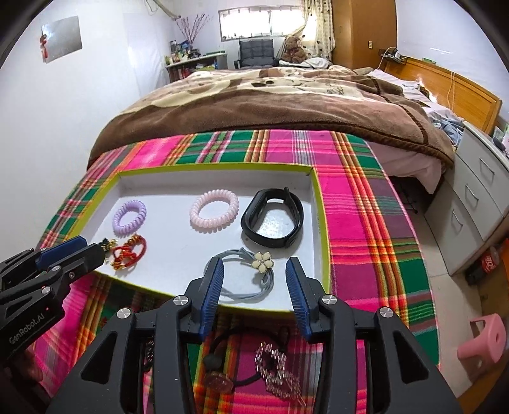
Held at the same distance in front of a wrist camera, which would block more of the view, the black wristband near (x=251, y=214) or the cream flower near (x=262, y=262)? the black wristband
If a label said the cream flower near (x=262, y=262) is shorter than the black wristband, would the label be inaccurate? no
